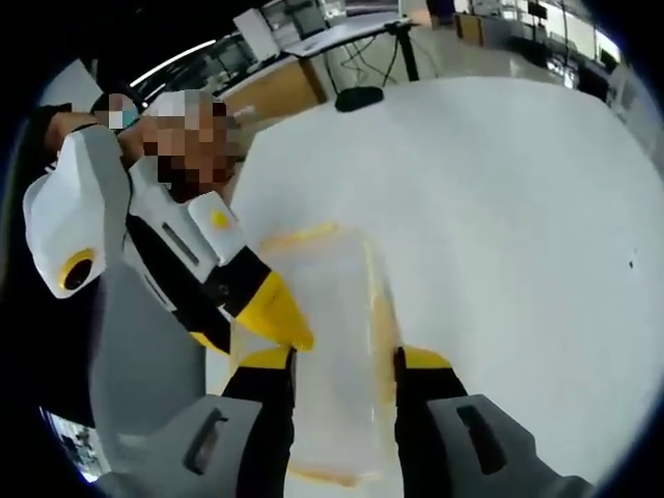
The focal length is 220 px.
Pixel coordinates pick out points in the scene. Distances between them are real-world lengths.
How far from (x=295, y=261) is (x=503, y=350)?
232mm

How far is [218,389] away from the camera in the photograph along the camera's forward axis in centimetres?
20.5

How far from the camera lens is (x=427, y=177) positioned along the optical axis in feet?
0.776

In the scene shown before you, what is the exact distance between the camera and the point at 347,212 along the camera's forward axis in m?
0.252

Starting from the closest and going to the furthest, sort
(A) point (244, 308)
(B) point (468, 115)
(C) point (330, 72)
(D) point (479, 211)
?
(A) point (244, 308)
(D) point (479, 211)
(B) point (468, 115)
(C) point (330, 72)

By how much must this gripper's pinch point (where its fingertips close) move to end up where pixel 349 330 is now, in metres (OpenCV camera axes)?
(-0.004, 0.016, 0.064)

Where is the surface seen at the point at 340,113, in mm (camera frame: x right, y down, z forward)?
(-1, -274, 372)

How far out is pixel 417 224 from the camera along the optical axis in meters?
0.216

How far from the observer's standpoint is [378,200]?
0.245 meters

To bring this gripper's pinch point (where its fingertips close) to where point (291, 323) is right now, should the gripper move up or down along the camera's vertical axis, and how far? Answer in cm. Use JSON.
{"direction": "up", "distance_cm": 2.0}

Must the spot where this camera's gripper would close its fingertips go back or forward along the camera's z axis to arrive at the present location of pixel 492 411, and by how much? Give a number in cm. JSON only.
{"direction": "back", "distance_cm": 8.7}

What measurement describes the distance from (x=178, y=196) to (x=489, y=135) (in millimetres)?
360

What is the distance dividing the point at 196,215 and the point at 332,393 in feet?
0.589

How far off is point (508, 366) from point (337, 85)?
3.127 feet

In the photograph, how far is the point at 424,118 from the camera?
0.289 m

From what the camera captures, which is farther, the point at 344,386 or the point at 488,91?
the point at 488,91

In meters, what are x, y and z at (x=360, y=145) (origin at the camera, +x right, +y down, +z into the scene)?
(0.029, -0.160, 0.301)

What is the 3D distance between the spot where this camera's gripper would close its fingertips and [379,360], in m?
0.062

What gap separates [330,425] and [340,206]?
0.238m

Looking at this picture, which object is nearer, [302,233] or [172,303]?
[172,303]

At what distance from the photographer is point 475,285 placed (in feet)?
0.556

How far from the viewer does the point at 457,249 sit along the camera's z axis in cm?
19.0

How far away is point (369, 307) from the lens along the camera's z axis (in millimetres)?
195

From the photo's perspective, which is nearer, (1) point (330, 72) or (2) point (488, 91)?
(2) point (488, 91)

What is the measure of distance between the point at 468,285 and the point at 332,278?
0.434 ft

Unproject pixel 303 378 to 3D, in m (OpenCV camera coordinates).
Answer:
(-0.036, 0.121, 0.185)

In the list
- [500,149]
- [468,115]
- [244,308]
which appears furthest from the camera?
[468,115]
